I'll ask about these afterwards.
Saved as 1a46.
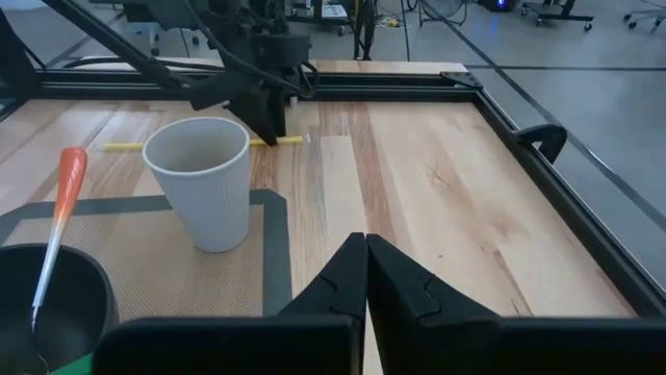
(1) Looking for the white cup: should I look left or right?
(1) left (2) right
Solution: (1)
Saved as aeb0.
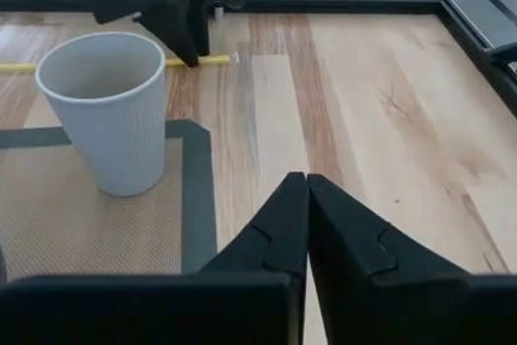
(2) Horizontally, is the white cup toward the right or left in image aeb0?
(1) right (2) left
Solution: (2)
